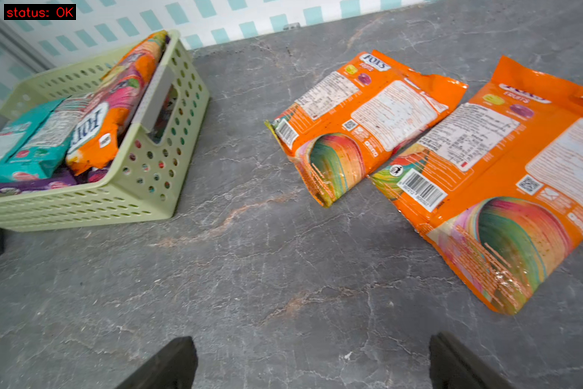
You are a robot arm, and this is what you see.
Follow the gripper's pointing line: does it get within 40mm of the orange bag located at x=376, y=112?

No

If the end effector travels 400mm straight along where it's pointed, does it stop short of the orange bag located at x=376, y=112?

No

